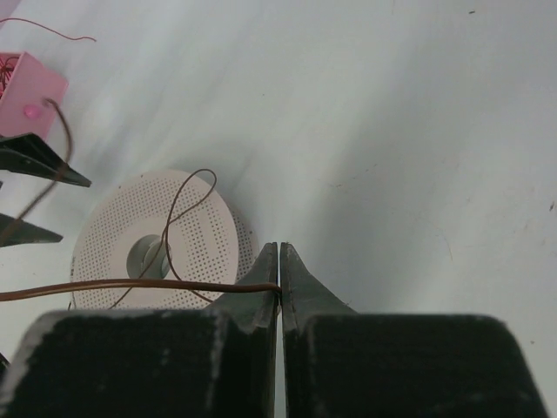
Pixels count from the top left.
Q1. How far back from the lens is the surface at (407,312)? Round it.
A1. 0.34 m

Q2. Which one is more in the foreground, the surface at (410,123) or the surface at (306,50)?
A2. the surface at (410,123)

Q3. Estimate depth: the surface at (384,60). Round it.
A3. 0.42 m

